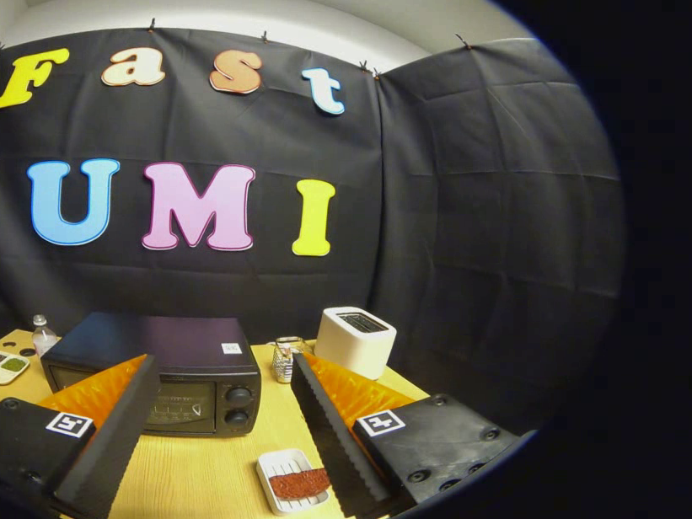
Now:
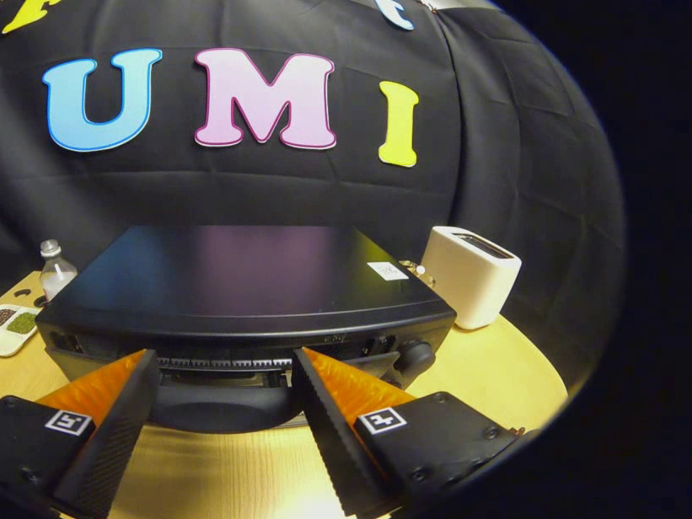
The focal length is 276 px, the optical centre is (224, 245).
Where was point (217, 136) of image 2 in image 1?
[158, 241]
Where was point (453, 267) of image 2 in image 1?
[333, 341]
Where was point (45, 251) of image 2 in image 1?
[36, 321]
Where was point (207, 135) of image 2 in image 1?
[151, 240]
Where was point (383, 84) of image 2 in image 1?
[301, 183]
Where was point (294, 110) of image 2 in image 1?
[218, 219]
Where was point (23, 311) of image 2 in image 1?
[12, 357]
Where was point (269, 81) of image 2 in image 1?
[200, 193]
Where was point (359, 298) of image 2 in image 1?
[197, 363]
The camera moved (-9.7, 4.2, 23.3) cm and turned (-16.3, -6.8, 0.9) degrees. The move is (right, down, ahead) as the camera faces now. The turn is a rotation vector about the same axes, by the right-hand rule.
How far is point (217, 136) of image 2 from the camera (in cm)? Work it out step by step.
Same point in image 1: (158, 241)
Lens distortion: too large to triangulate
Depth ≈ 63.3 cm
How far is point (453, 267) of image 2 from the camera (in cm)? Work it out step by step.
Same point in image 1: (333, 341)
Lens distortion: too large to triangulate
Depth ≈ 39.8 cm
